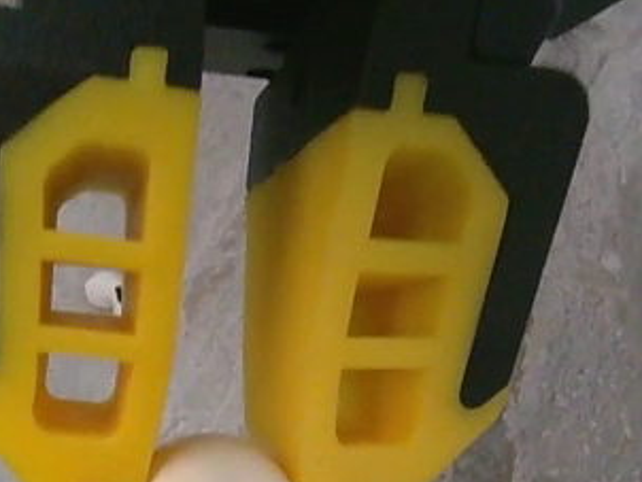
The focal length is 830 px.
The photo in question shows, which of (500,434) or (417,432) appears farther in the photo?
(500,434)

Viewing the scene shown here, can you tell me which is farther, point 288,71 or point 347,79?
point 288,71

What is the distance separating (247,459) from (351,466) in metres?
0.013

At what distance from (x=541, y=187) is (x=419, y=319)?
2.0cm

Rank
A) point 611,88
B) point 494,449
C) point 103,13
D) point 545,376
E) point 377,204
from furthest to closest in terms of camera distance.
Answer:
point 611,88, point 545,376, point 494,449, point 377,204, point 103,13

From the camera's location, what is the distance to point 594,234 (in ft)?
1.382

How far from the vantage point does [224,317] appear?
350mm

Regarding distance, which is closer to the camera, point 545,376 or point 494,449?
point 494,449

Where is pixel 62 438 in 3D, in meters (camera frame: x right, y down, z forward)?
(-0.030, 0.023, 0.091)

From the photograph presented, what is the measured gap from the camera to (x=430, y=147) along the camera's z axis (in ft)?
0.319

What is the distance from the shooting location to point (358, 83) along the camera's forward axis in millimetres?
94

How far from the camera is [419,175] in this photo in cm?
10.1

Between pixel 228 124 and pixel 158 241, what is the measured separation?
1.061ft

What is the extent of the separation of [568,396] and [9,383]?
31.9 cm

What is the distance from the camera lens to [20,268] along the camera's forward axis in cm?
8.6

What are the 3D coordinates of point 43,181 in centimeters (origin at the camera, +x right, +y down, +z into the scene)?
(-2.9, -0.6, 8.5)

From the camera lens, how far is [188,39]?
0.280 ft

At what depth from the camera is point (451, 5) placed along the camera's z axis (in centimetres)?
9.3

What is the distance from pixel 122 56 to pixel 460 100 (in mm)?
37

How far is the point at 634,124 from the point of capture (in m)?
0.468

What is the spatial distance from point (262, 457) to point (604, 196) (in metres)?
0.369

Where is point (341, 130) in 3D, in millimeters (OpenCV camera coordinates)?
(2, -12, 97)

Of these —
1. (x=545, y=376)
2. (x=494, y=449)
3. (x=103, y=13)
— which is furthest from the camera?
(x=545, y=376)
